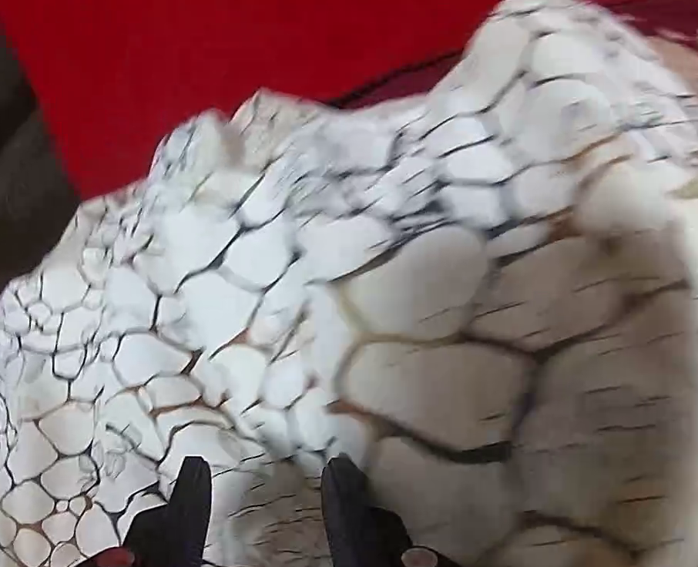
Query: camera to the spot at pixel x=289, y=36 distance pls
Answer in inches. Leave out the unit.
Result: 10.9
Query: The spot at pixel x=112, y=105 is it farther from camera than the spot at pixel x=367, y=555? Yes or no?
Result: Yes
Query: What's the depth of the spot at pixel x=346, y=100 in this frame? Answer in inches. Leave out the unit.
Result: 11.3
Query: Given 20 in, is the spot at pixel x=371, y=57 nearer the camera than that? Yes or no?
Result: Yes
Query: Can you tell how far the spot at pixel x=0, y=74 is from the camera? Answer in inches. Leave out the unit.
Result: 13.4
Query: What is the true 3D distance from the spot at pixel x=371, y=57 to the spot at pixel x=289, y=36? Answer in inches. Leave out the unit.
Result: 2.1
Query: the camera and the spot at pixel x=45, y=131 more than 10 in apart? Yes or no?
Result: Yes
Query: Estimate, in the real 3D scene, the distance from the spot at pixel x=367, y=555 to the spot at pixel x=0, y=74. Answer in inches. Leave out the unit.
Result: 19.8
